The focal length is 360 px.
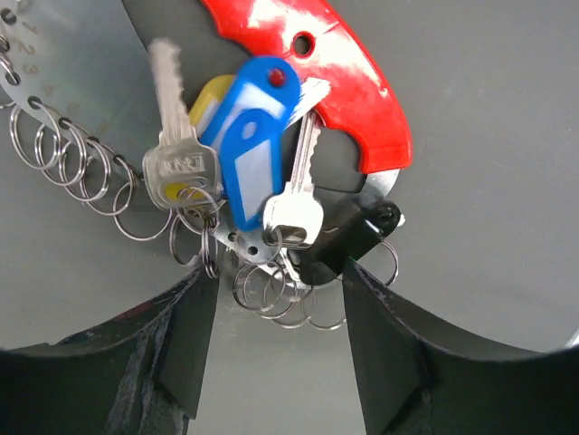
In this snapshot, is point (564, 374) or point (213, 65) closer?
point (564, 374)

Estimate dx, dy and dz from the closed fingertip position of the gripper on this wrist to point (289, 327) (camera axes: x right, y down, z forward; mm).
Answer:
(4, 31, 22)

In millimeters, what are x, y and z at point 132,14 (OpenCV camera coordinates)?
(-52, -68, 116)

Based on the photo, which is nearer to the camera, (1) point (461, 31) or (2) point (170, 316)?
(2) point (170, 316)

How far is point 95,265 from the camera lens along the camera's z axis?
0.149m

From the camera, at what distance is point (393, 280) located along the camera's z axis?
0.543 feet

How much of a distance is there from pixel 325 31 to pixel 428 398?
0.110 m

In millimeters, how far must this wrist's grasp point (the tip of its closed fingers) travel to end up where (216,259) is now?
28

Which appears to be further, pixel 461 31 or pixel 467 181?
pixel 467 181

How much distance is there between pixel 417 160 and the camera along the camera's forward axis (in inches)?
5.72

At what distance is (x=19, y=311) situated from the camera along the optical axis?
154 millimetres

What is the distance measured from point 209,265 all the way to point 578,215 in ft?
0.553

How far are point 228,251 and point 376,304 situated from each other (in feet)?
0.239

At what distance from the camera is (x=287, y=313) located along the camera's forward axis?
0.168 meters

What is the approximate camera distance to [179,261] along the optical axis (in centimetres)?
15.2

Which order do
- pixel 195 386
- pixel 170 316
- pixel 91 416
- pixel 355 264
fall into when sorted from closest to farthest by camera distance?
1. pixel 91 416
2. pixel 170 316
3. pixel 195 386
4. pixel 355 264

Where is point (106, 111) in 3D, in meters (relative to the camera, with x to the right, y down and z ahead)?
(-0.066, -0.039, 0.127)

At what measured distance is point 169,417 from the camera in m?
0.089

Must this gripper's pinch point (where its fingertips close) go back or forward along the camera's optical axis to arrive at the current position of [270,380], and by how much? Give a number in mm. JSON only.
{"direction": "forward", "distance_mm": 34}

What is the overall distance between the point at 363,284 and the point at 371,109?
63 mm

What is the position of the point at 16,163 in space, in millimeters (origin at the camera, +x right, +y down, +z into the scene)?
(-102, -21, 131)

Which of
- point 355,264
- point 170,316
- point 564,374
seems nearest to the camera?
point 564,374

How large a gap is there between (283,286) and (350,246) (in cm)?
3.6

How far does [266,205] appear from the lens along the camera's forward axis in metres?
0.132

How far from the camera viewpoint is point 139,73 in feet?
0.405

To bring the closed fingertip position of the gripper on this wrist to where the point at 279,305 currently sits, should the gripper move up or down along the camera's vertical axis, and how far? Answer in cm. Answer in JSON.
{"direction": "down", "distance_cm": 2.0}
